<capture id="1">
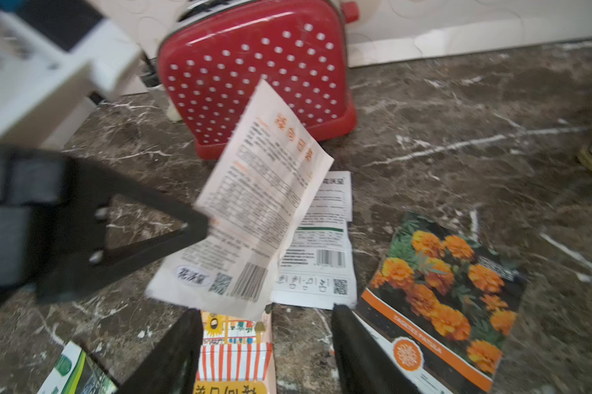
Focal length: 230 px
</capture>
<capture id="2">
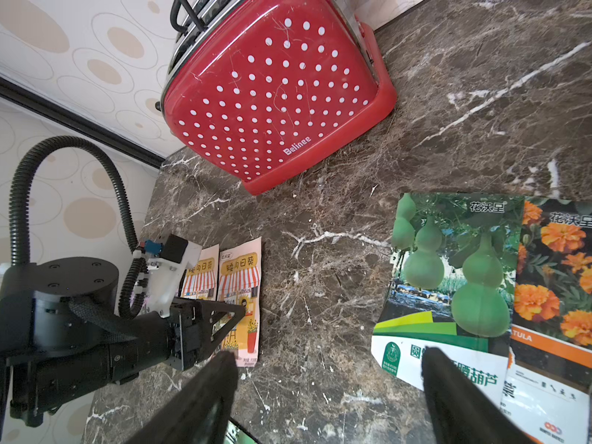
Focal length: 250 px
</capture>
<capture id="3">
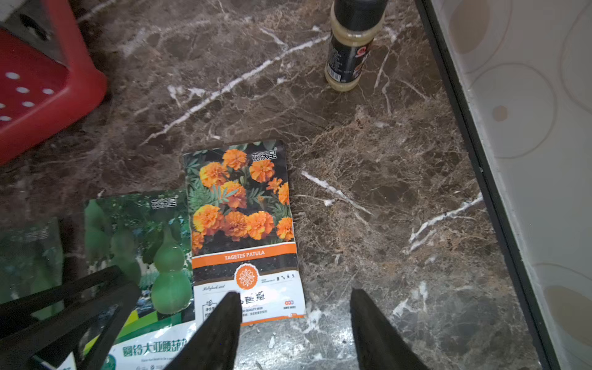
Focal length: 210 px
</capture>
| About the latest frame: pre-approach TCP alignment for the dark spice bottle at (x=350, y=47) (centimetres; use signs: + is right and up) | +4.4, +10.5 |
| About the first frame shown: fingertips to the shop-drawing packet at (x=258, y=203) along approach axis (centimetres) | 10.5 |
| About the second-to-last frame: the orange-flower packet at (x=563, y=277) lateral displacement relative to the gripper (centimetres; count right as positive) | +18.3 |
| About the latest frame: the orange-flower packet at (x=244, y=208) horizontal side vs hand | left |
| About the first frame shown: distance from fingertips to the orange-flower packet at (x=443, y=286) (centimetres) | 22.5 |
